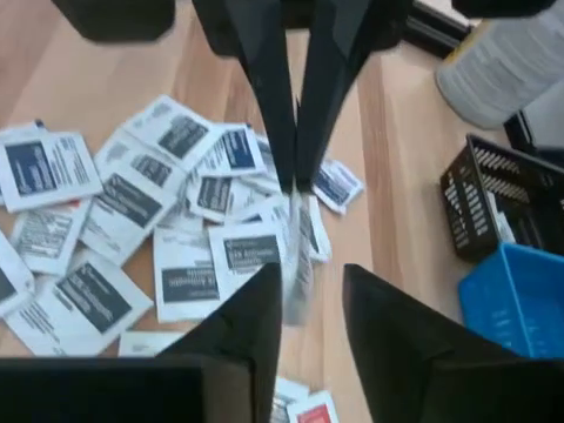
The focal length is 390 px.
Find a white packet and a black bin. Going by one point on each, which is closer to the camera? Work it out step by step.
White packet: at (89, 304), depth ~ 20.3 cm
Black bin: at (538, 192), depth ~ 40.4 cm
Comparison: 20.3 < 40.4
Closer to the camera: white packet
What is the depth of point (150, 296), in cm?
21.8
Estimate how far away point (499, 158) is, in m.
0.365
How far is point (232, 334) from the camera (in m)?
0.066
